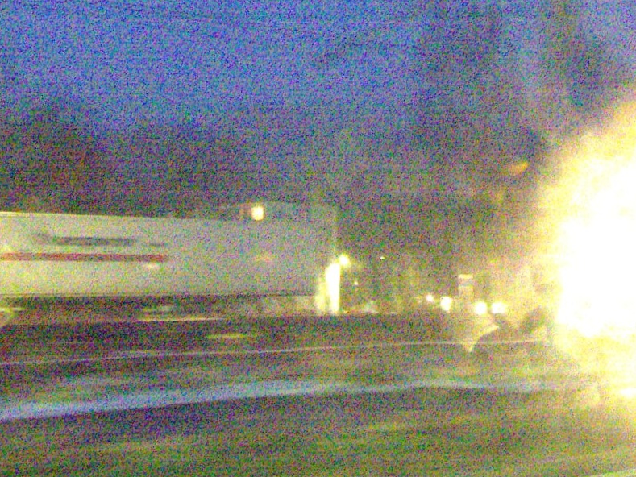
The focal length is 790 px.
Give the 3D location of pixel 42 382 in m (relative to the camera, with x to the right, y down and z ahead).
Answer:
(-2.80, 1.40, 8.10)

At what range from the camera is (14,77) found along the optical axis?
34969 millimetres

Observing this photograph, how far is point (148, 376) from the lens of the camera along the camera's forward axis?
868cm

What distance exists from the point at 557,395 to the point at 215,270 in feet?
78.0

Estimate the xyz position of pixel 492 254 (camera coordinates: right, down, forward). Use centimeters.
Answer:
(921, 79, 4154)

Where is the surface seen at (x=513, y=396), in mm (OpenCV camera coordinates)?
(1915, 1484, 7681)

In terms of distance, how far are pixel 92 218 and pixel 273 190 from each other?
169ft

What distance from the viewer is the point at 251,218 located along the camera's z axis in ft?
104

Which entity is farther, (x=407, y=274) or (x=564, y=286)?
(x=407, y=274)

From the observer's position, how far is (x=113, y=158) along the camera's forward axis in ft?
130

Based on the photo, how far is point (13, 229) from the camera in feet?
89.6

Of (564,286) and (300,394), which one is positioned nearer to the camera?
(300,394)

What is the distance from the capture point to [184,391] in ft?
26.9

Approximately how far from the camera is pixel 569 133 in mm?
11839

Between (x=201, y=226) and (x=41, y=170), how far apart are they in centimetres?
1186

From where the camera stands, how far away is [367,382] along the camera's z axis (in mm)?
8978

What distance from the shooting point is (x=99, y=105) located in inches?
1593

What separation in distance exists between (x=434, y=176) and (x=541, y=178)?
1551 inches

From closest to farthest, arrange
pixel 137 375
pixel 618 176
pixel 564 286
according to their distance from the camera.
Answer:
pixel 137 375 < pixel 564 286 < pixel 618 176

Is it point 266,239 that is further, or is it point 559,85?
point 266,239

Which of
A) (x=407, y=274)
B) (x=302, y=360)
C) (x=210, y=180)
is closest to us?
(x=302, y=360)

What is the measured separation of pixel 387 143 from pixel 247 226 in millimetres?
27965

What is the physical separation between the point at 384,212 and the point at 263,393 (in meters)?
36.8
